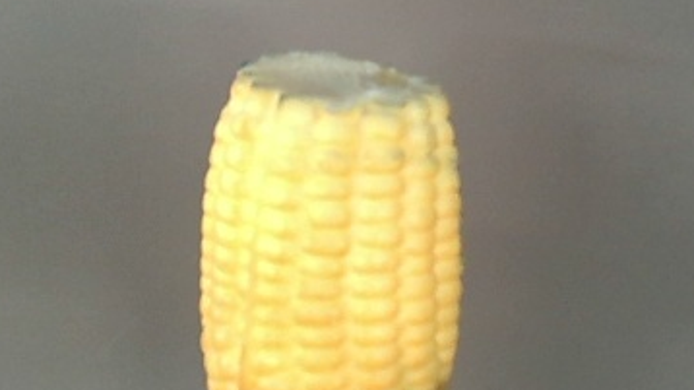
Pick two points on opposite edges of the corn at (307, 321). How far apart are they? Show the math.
Physical size ≈ 4.1 cm
Edges: (202, 321), (456, 321)
Apparent size = 456 - 202 = 254 px
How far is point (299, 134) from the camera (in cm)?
10.8
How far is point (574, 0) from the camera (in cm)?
22.3
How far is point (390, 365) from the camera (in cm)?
11.5
